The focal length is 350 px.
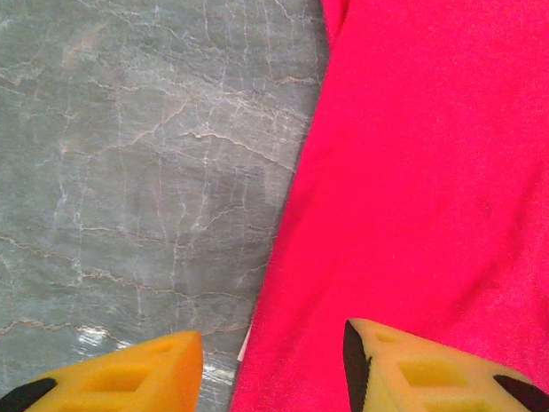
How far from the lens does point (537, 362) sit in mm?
179

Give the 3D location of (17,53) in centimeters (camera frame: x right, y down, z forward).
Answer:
(-11.4, -6.7, 15.2)

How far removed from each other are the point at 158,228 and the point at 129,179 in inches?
1.03

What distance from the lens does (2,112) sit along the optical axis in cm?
15.2

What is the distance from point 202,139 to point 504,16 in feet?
0.53

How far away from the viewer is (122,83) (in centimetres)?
15.7

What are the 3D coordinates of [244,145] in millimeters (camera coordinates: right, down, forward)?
(-14, -29, 165)

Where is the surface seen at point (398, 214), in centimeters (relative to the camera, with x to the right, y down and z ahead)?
(5.9, 0.4, 16.7)

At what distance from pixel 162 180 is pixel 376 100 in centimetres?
10.7

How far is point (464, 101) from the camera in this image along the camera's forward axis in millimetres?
171

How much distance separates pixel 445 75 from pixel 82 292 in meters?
0.20

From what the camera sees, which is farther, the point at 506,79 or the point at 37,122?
the point at 506,79

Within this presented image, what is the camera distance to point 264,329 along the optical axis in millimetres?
165

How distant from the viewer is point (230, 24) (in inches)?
6.35

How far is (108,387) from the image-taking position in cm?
7.1

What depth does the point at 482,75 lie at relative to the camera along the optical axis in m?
0.17

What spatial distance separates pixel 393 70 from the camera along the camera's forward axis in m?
0.17

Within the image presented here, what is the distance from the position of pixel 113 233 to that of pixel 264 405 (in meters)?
0.11
